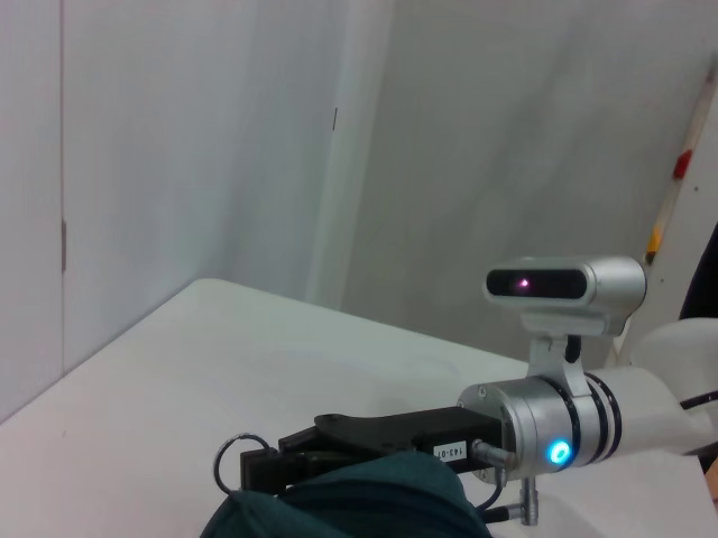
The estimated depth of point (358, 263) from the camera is 1559 mm.
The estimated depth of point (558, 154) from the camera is 1429 mm.
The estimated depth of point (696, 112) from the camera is 1393 mm.
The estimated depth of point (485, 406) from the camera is 437 mm.
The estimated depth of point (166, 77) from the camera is 623 mm.
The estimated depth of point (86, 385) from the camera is 592 mm.
